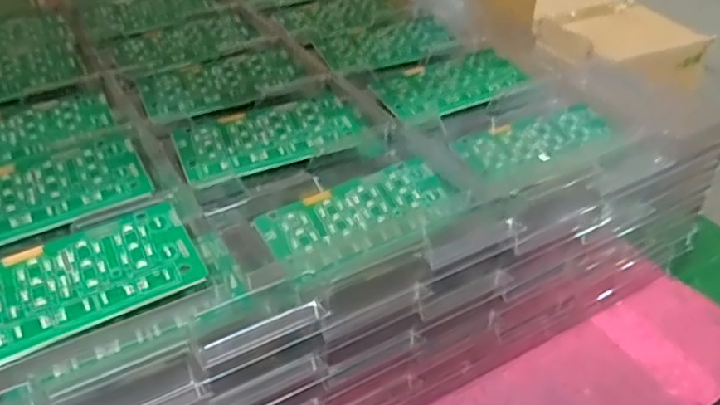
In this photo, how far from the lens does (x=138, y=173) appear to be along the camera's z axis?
0.308m

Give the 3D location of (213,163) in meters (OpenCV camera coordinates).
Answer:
(-0.074, -0.019, 0.321)

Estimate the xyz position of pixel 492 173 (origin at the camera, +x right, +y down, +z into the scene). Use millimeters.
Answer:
(70, -16, 335)

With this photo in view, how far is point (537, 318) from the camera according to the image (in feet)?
1.143

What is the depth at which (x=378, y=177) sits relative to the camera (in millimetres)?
322

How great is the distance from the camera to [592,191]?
309mm

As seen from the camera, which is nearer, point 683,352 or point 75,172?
point 75,172

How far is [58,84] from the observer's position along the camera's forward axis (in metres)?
0.386

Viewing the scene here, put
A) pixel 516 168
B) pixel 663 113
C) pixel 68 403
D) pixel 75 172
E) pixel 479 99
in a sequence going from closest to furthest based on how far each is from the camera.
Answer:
pixel 68 403 → pixel 75 172 → pixel 516 168 → pixel 479 99 → pixel 663 113

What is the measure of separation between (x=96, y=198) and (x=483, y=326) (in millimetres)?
201

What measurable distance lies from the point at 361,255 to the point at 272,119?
10.5cm

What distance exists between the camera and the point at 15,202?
0.290m

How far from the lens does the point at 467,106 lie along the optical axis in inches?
14.50

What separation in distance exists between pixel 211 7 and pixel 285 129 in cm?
18.2

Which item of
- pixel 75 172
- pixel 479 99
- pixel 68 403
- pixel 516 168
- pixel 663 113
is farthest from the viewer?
pixel 663 113

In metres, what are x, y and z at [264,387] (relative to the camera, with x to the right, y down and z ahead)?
(-0.041, 0.078, 0.269)

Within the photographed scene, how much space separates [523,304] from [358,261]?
10.0cm

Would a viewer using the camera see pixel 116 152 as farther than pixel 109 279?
Yes

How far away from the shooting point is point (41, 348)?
0.764ft

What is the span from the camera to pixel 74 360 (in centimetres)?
23.8

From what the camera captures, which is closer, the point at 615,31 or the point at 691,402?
the point at 691,402

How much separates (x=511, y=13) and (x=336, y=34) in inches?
35.51

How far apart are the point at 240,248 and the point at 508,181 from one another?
140mm
